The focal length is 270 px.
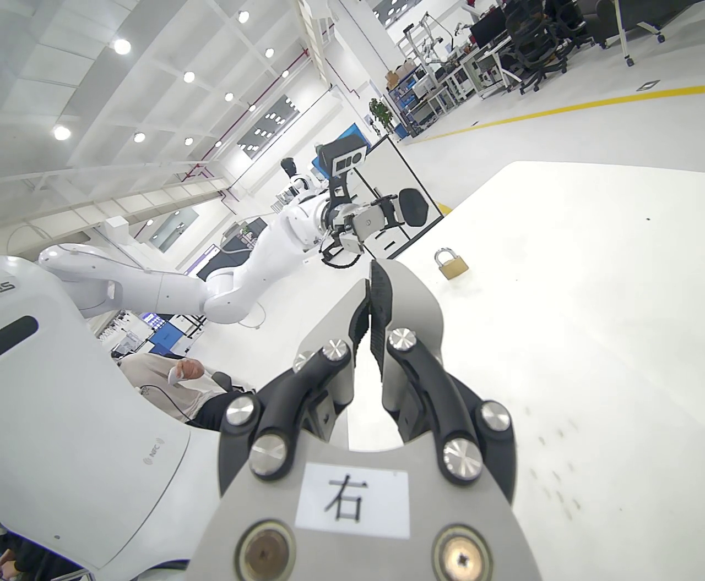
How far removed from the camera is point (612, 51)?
2.44m

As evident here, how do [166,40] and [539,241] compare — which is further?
[166,40]

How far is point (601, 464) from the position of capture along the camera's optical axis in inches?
7.38

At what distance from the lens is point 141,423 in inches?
14.25

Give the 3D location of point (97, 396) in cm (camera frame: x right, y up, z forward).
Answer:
(-35.8, -16.7, 33.2)

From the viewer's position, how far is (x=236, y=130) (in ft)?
19.06

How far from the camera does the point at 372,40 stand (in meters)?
4.62

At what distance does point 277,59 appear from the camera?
17.276ft

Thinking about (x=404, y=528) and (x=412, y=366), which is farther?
(x=412, y=366)

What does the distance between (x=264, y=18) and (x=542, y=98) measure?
445.8 centimetres

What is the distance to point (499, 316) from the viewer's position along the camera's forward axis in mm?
362

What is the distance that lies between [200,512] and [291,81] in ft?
23.69

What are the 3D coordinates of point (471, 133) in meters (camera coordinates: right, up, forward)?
(1.633, 2.013, 3.630)

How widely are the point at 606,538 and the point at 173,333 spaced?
18.483 feet

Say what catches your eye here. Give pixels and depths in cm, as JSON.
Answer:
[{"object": "white paper label", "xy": [353, 504], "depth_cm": 5.1}, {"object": "padlock", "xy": [453, 266], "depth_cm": 48.3}, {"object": "table", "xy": [595, 266], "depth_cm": 30.9}]

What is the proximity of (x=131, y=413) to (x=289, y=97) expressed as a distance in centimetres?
699.5

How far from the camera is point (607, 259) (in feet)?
0.99

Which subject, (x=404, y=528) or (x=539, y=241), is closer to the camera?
(x=404, y=528)
